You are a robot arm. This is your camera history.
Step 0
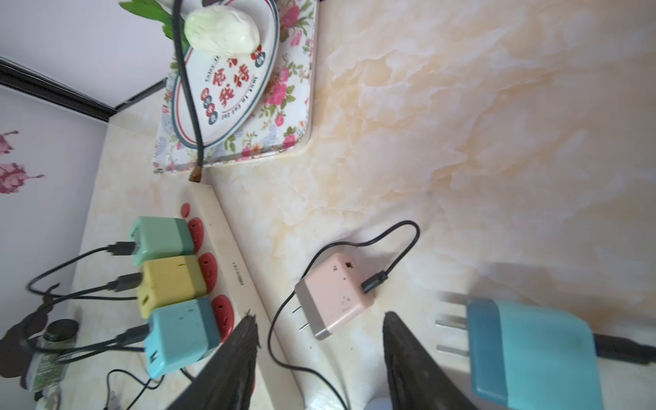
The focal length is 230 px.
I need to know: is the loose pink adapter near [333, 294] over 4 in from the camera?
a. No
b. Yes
b
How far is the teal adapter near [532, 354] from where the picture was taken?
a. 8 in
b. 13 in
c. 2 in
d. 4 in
d
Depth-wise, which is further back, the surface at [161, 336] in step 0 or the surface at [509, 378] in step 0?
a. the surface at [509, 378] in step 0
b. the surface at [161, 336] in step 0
b
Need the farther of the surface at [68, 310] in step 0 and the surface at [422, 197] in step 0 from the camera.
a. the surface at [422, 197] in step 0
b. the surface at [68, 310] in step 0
b
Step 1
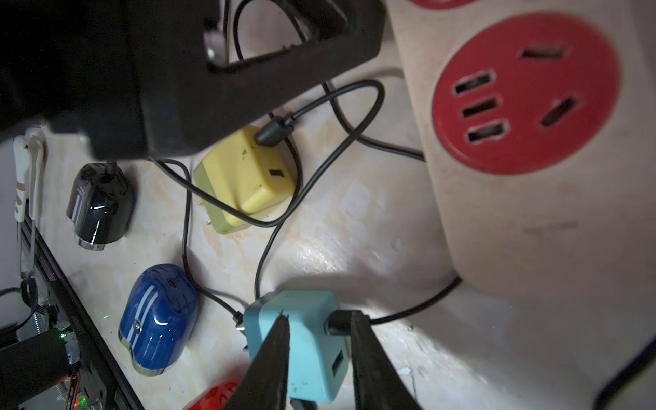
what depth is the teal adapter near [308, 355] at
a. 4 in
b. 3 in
a
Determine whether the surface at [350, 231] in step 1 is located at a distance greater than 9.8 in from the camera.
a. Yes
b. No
b
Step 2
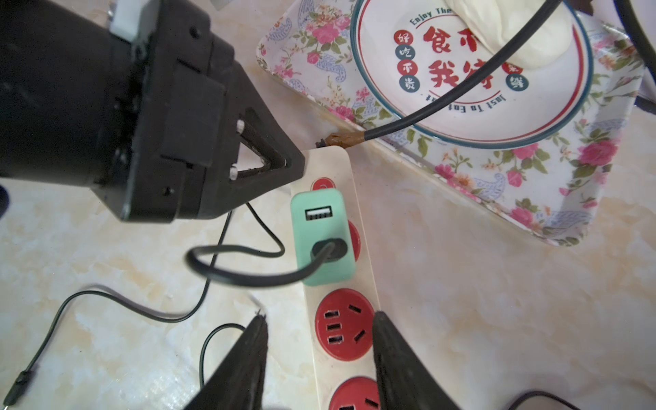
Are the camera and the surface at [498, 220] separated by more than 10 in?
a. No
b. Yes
a
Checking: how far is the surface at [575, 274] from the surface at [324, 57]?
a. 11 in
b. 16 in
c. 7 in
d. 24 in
a
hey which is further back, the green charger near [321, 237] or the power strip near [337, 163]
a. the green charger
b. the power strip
b
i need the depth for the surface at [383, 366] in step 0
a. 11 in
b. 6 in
b
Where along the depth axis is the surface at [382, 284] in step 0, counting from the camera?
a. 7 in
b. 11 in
a
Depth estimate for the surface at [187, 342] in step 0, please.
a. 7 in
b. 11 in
a
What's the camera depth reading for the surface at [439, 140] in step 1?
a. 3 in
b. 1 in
a
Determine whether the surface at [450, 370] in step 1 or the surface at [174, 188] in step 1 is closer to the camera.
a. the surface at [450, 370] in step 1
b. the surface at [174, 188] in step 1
a
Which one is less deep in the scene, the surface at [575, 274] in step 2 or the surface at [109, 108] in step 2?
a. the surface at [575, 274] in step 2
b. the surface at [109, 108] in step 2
b
